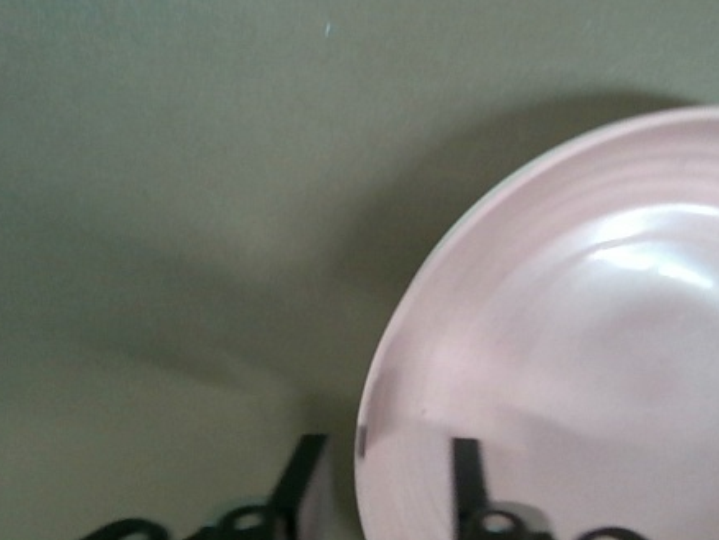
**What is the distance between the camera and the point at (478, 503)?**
Around 13 centimeters.

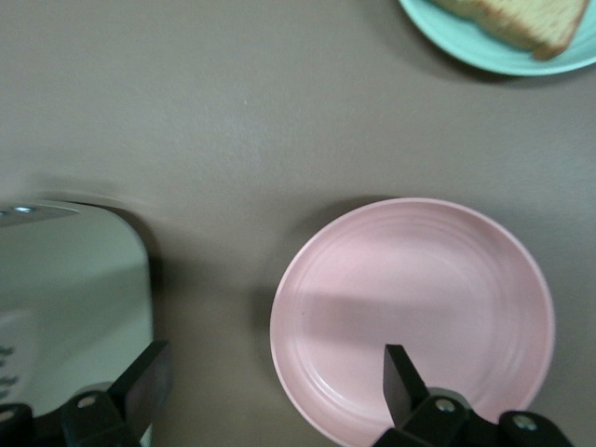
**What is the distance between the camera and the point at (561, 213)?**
Around 26 centimeters.

